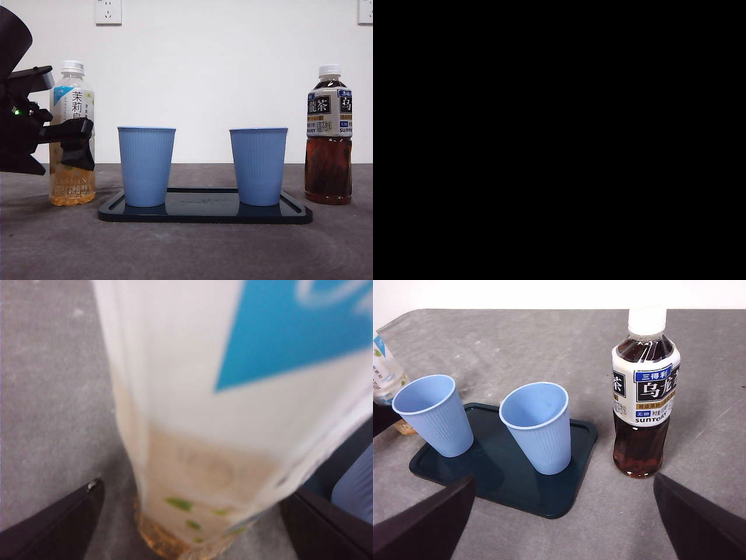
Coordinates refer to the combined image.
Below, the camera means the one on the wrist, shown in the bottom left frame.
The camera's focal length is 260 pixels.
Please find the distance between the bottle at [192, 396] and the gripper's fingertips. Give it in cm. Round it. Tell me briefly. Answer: Distance from the fingertips to the bottle at [192, 396]: 8 centimetres.
